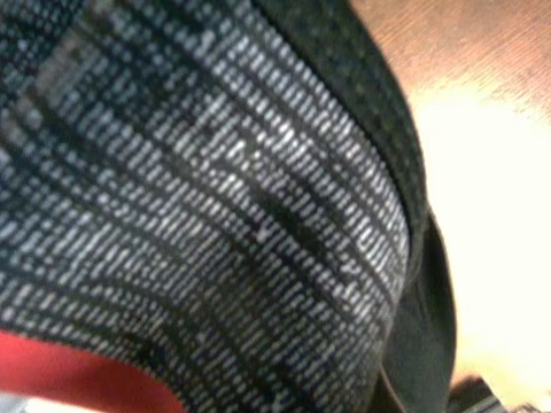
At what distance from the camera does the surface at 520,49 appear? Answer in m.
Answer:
0.23 m
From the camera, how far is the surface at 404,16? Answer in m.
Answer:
0.22 m
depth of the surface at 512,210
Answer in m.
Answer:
0.27 m
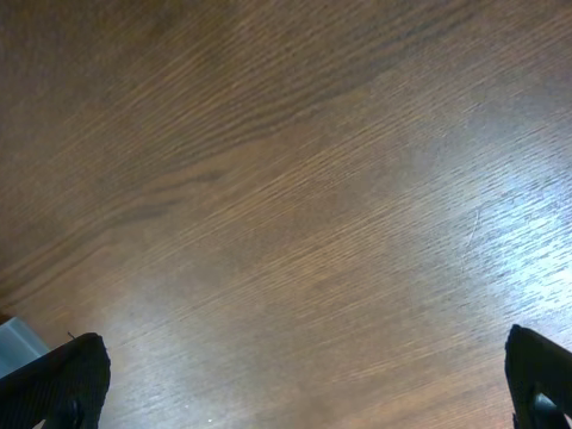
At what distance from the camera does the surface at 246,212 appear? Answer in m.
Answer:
0.26 m
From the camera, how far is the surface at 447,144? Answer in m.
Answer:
0.23 m
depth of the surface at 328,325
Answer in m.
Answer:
0.28 m
